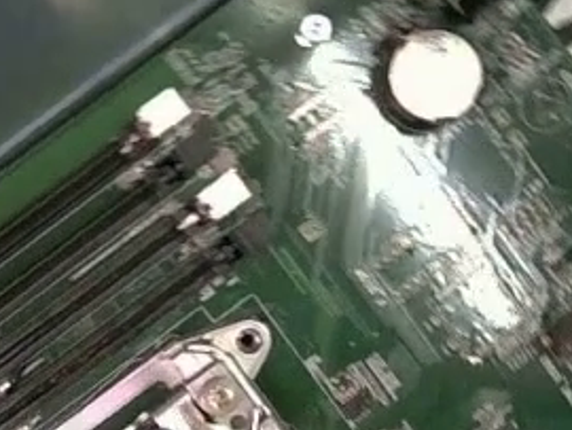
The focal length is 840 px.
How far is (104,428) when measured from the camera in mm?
179

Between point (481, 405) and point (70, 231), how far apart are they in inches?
3.97

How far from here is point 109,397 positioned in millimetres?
180

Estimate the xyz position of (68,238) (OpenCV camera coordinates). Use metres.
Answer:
(-0.047, 0.005, 0.180)

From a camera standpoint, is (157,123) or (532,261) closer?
(157,123)

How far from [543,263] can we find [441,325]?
0.089 ft

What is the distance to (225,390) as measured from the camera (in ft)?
0.588

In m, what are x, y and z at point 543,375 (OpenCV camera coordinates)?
(0.058, 0.037, 0.201)

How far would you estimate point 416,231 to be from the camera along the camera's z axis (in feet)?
0.648

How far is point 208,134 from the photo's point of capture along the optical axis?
0.190 m

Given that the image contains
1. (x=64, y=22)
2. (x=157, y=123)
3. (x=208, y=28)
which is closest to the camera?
(x=64, y=22)

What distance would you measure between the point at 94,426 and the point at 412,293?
0.077 meters

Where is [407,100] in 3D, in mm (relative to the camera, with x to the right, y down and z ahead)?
(26, -24, 193)

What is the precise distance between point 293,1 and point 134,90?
4.1 centimetres

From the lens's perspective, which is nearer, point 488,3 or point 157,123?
point 157,123

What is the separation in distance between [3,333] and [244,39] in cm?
8.5

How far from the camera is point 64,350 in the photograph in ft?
0.587

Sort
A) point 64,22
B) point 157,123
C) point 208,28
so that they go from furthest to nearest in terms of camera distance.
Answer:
point 208,28 → point 157,123 → point 64,22

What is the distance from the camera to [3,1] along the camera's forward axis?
0.109 metres

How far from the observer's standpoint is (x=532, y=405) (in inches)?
7.86

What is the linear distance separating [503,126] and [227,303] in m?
0.074

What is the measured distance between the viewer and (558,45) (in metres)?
0.207

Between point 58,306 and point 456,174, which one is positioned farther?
point 456,174
